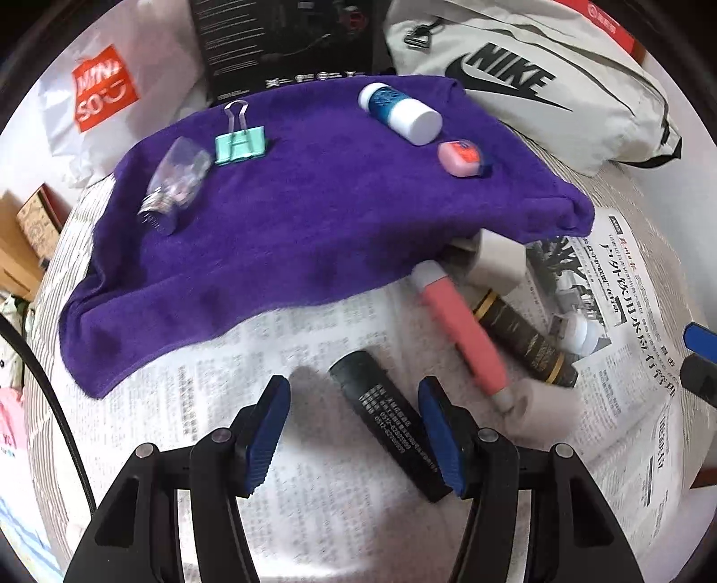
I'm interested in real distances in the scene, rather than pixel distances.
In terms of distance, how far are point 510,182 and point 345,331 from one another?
17.4 cm

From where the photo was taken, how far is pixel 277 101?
0.197m

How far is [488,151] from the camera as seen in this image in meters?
0.187

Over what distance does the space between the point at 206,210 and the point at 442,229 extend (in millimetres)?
157

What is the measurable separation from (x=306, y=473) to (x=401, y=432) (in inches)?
1.87

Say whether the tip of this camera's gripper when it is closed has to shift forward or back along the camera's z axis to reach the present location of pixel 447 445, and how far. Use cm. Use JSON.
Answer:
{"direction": "back", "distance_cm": 5.3}

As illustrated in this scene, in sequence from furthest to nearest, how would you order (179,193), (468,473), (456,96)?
(456,96) → (179,193) → (468,473)

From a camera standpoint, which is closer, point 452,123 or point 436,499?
point 436,499

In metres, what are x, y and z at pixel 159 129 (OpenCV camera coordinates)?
(-0.229, -0.214, 0.209)

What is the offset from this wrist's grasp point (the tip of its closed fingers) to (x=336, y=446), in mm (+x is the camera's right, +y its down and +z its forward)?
(-8, 27, -16)

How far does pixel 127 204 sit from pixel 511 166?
1.016 ft

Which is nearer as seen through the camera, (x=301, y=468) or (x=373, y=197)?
(x=301, y=468)

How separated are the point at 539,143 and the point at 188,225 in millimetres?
361

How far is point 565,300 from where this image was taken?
14.5 cm

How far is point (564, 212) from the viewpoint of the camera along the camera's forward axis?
0.437 ft

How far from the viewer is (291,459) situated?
0.367ft

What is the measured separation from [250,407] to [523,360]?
0.131 metres

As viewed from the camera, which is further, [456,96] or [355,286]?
[456,96]

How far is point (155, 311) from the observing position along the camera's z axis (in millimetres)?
110

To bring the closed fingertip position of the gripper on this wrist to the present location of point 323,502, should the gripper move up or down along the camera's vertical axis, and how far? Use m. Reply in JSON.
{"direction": "down", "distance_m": 0.052}

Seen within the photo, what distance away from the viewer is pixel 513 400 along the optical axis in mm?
113

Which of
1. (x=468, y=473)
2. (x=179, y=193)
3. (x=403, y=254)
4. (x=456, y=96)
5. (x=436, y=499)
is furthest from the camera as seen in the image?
(x=456, y=96)

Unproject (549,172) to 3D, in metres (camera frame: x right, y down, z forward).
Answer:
(0.142, -0.100, 0.143)

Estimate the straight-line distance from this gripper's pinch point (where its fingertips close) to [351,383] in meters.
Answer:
0.012

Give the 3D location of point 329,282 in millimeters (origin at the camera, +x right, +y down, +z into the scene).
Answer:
(-12, -14, 131)

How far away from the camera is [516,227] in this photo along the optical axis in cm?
13.9

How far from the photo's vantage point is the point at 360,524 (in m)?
0.097
